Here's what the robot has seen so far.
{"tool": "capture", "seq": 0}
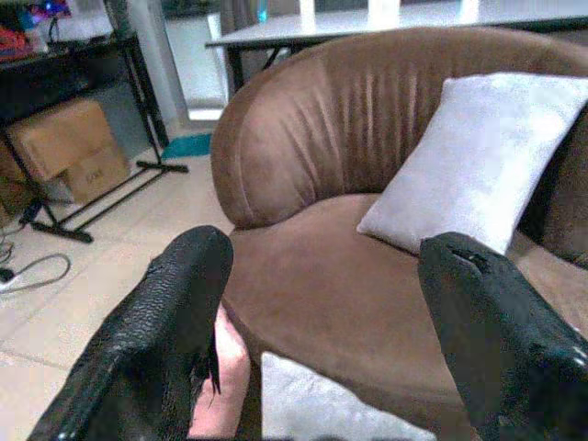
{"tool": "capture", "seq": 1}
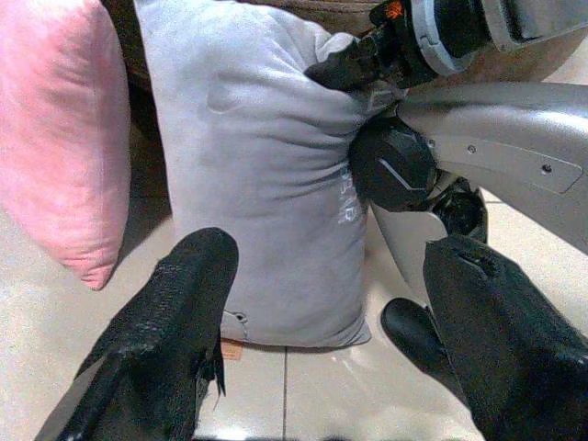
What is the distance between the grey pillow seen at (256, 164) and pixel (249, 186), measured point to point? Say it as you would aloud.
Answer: two centimetres
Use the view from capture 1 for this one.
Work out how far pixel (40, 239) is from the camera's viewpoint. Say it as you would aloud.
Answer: fifty-three centimetres
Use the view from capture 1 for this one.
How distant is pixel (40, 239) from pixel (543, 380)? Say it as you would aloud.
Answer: sixty-two centimetres
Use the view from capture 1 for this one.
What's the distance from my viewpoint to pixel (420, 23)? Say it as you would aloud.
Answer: twenty-three centimetres
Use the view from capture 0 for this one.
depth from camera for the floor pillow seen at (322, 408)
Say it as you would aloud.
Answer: fifty-four centimetres
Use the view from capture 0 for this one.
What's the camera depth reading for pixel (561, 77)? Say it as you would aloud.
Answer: sixty-eight centimetres
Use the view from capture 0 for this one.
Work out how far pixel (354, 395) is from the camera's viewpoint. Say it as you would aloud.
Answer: fifty-six centimetres
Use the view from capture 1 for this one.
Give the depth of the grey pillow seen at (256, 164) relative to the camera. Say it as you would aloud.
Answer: thirty-three centimetres
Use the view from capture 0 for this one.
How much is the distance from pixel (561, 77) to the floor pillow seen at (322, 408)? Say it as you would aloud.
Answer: seventy centimetres
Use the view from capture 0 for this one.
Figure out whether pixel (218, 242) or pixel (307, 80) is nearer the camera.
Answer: pixel (218, 242)
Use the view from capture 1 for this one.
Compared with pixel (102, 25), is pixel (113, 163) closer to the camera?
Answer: no
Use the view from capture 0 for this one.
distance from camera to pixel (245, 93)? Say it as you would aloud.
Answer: eighty-seven centimetres
